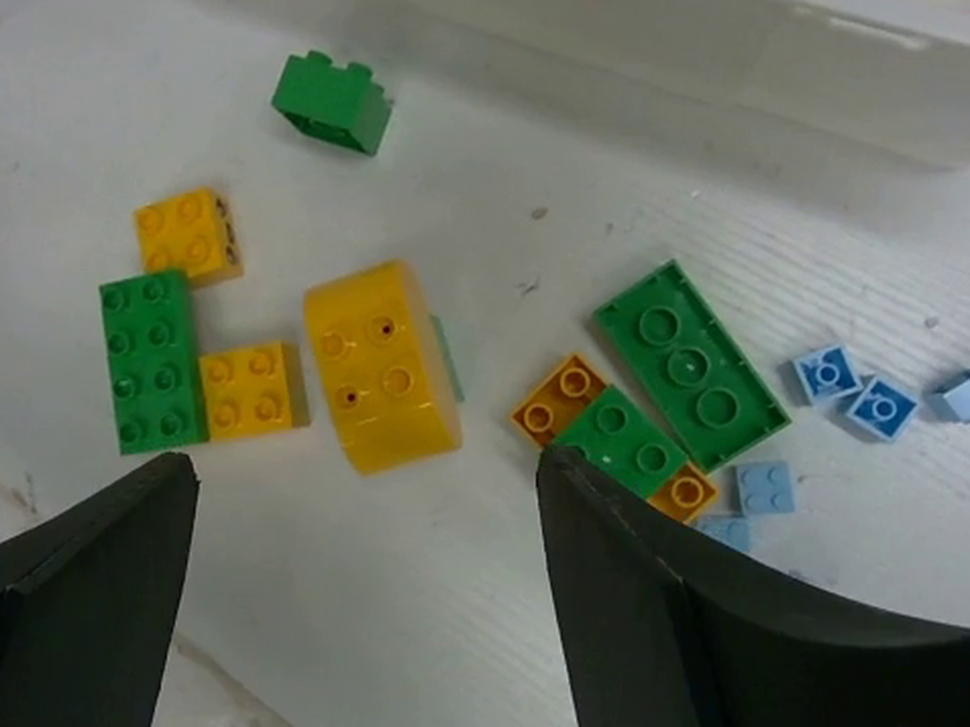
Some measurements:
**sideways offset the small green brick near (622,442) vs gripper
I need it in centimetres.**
From here, 7.3 cm right.

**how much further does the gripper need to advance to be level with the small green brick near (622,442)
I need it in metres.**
It's 0.053 m.

